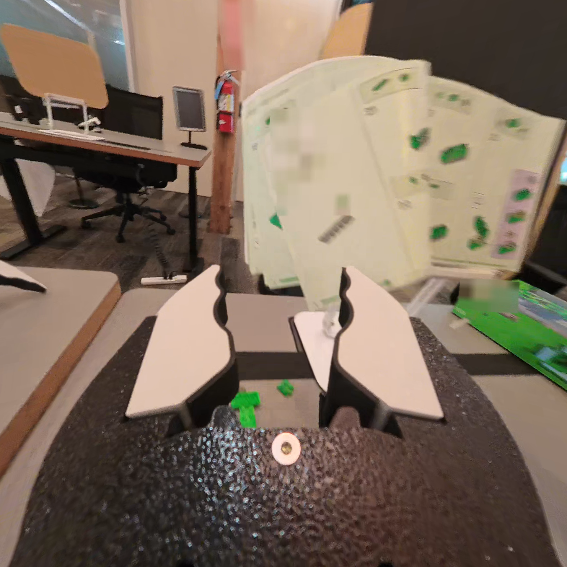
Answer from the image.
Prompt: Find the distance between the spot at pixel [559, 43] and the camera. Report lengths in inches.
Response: 9.8in

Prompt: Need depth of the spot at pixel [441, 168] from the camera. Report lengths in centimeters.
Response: 25.0cm

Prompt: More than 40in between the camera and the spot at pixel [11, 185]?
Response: yep

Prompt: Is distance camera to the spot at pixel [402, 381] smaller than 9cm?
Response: yep

